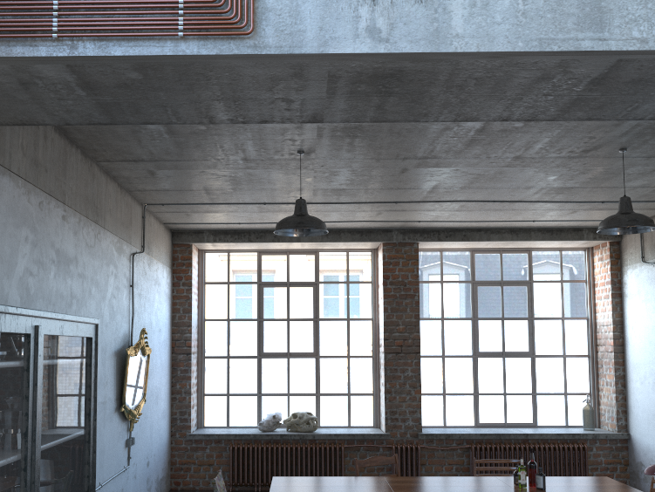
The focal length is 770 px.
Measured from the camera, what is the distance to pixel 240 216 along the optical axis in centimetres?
1059

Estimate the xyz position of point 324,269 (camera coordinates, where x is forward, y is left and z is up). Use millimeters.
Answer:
(12603, 46, -393)

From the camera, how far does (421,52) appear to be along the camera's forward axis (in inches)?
141

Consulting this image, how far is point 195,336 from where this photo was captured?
12068 millimetres

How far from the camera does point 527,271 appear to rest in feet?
41.7

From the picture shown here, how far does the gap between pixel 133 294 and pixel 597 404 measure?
25.1 feet

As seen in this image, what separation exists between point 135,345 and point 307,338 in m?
4.32

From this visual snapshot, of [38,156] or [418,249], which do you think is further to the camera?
[418,249]

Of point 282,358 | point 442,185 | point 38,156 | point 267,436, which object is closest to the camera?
point 38,156

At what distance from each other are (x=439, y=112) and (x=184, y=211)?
245 inches

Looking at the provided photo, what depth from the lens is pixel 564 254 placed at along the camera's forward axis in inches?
502

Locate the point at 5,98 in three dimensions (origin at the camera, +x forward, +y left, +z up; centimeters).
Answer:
(408, 172, 79)

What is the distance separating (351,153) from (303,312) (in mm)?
5640

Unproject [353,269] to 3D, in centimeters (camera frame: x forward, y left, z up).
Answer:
(1262, -42, -39)

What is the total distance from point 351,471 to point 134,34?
9.11 metres

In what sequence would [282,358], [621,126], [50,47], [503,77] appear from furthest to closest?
[282,358] → [621,126] → [503,77] → [50,47]

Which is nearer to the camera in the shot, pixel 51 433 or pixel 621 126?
pixel 51 433

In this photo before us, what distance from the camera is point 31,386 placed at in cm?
388

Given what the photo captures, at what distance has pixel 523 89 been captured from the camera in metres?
4.11

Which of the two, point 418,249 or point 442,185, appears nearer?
point 442,185

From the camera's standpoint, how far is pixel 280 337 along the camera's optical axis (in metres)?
12.4

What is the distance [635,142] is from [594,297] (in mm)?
6003

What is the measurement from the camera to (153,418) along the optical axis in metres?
10.1
